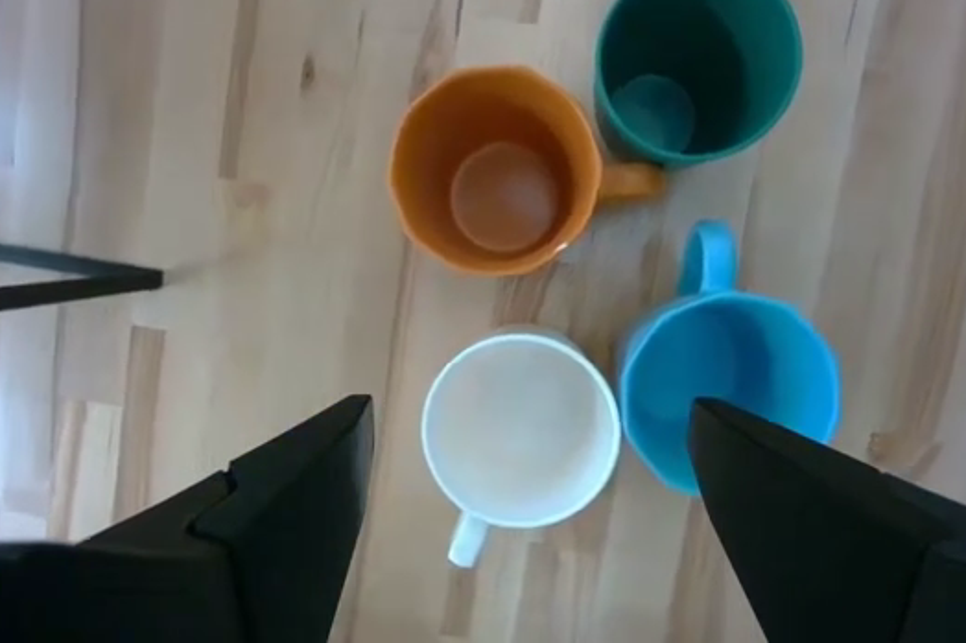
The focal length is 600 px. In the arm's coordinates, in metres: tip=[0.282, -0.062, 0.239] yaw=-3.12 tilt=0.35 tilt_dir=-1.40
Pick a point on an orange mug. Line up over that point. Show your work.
Orange mug: pixel (500, 175)
Going straight down, the gripper lands at: (521, 357)
Error right in the image: about -0.011 m
Error up in the image: about 0.096 m
Image right, in the arm's axes = (cos(yaw), sin(yaw)) = (cos(-3.12), sin(-3.12)) = (-1.000, -0.022)
Image up, in the arm's axes = (-sin(yaw), cos(yaw)) = (0.022, -1.000)
Move = error right * image right + error up * image up = -0.011 * (-1.000, -0.022) + 0.096 * (0.022, -1.000) = (0.013, -0.096) m
Goal = tip + move = (0.282, -0.062) + (0.013, -0.096) = (0.295, -0.158) m
Distance to move = sqrt(0.013^2 + (-0.096)^2) = 0.097 m
Lined up before moving (within 0.02 m)? 0.097 >= 0.02, so no
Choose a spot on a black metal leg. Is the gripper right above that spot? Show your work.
Black metal leg: pixel (111, 277)
Going straight down, the gripper lands at: (521, 357)
Error right in the image: about -0.218 m
Error up in the image: about 0.039 m
Image right, in the arm's axes = (cos(yaw), sin(yaw)) = (cos(-3.12), sin(-3.12)) = (-1.000, -0.022)
Image up, in the arm's axes = (-sin(yaw), cos(yaw)) = (0.022, -1.000)
Move = error right * image right + error up * image up = -0.218 * (-1.000, -0.022) + 0.039 * (0.022, -1.000) = (0.219, -0.034) m
Goal = tip + move = (0.282, -0.062) + (0.219, -0.034) = (0.501, -0.096) m
Distance to move = sqrt(0.219^2 + (-0.034)^2) = 0.222 m
Lined up (within 0.02 m)? 0.222 >= 0.02, so no
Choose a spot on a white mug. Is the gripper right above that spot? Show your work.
White mug: pixel (520, 424)
Going straight down, the gripper lands at: (521, 357)
Error right in the image: about 0.000 m
Error up in the image: about -0.039 m
Image right, in the arm's axes = (cos(yaw), sin(yaw)) = (cos(-3.12), sin(-3.12)) = (-1.000, -0.022)
Image up, in the arm's axes = (-sin(yaw), cos(yaw)) = (0.022, -1.000)
Move = error right * image right + error up * image up = 0.000 * (-1.000, -0.022) + (-0.039) * (0.022, -1.000) = (-0.001, 0.039) m
Goal = tip + move = (0.282, -0.062) + (-0.001, 0.039) = (0.281, -0.023) m
Distance to move = sqrt((-0.001)^2 + 0.039^2) = 0.039 m
Lined up (within 0.02 m)? 0.039 >= 0.02, so no
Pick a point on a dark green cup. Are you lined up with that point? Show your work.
Dark green cup: pixel (701, 35)
Going straight down, the gripper lands at: (521, 357)
Error right in the image: about 0.083 m
Error up in the image: about 0.149 m
Image right, in the arm's axes = (cos(yaw), sin(yaw)) = (cos(-3.12), sin(-3.12)) = (-1.000, -0.022)
Image up, in the arm's axes = (-sin(yaw), cos(yaw)) = (0.022, -1.000)
Move = error right * image right + error up * image up = 0.083 * (-1.000, -0.022) + 0.149 * (0.022, -1.000) = (-0.080, -0.151) m
Goal = tip + move = (0.282, -0.062) + (-0.080, -0.151) = (0.202, -0.213) m
Distance to move = sqrt((-0.080)^2 + (-0.151)^2) = 0.171 m
Lined up (within 0.02 m)? 0.171 >= 0.02, so no
